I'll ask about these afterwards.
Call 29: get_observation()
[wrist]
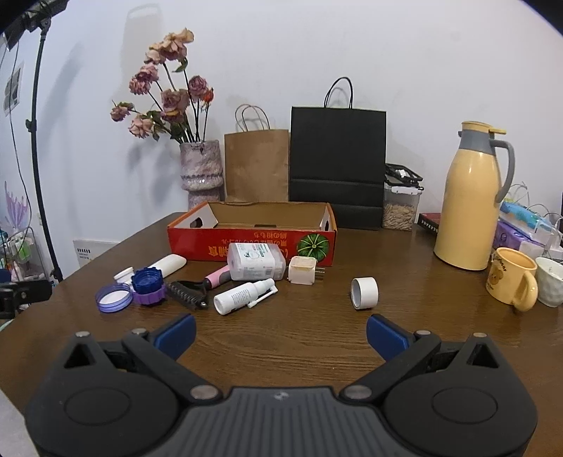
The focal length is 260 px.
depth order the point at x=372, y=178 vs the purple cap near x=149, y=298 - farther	point at x=372, y=178
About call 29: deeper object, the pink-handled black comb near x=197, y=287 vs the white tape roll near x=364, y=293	pink-handled black comb
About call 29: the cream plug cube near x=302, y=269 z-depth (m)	0.42
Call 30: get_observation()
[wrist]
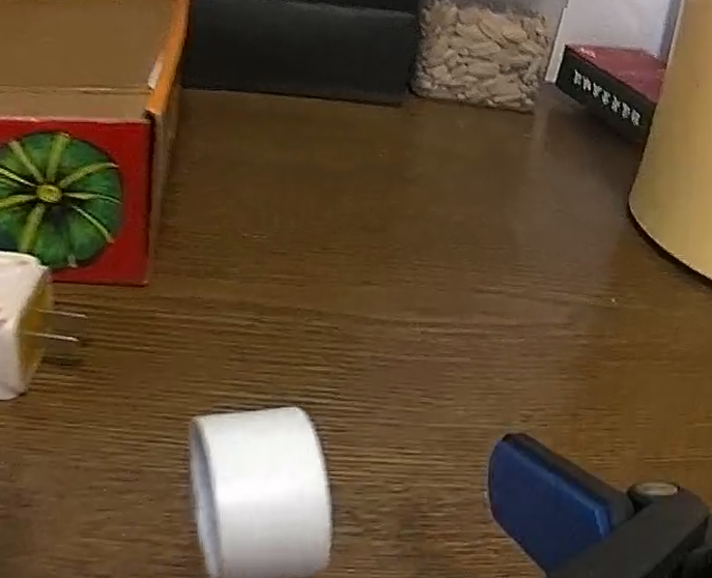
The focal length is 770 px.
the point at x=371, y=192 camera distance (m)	0.40
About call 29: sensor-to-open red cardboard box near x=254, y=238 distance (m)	0.48
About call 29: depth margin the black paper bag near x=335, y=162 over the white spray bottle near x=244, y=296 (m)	0.29
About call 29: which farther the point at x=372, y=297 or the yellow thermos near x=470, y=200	yellow thermos near x=470, y=200
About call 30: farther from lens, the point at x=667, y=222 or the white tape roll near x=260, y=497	point at x=667, y=222
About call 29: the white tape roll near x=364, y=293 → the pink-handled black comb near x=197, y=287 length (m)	0.25
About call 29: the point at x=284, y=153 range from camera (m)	0.72
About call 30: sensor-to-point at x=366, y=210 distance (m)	0.38
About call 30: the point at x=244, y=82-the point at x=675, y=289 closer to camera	point at x=675, y=289
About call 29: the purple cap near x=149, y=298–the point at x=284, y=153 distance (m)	0.55
